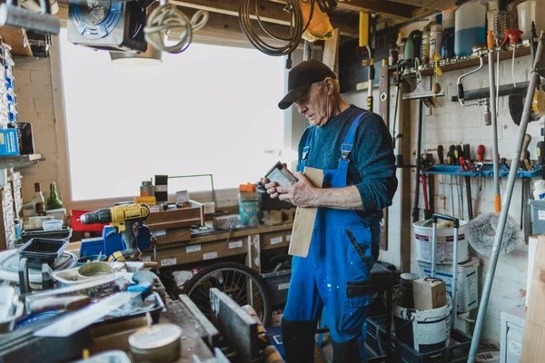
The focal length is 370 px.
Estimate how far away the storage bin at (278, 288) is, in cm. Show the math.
Opposite edges: (276, 271), (276, 307)
Physical size ≈ 28.3 cm
Size in pixels = 307 - 271 = 36 px
Distance from the camera = focal length * physical size / size in pixels = 370 * 28.3 / 36 = 290.9 cm
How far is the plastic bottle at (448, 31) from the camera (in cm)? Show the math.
Opposite edges: (448, 9), (447, 58)
Physical size ≈ 33.1 cm
Size in pixels = sqrt((448 - 447)^2 + (58 - 9)^2) = 49 px
Distance from the camera = focal length * physical size / size in pixels = 370 * 33.1 / 49 = 249.9 cm
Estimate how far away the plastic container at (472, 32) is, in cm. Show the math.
Opposite edges: (470, 1), (469, 54)
Physical size ≈ 32.6 cm
Size in pixels = sqrt((470 - 469)^2 + (54 - 1)^2) = 53 px
Distance from the camera = focal length * physical size / size in pixels = 370 * 32.6 / 53 = 227.6 cm
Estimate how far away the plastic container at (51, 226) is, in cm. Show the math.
Opposite edges: (41, 226), (63, 224)
Physical size ≈ 10.4 cm
Size in pixels = sqrt((63 - 41)^2 + (226 - 224)^2) = 22 px
Distance from the camera = focal length * physical size / size in pixels = 370 * 10.4 / 22 = 174.9 cm
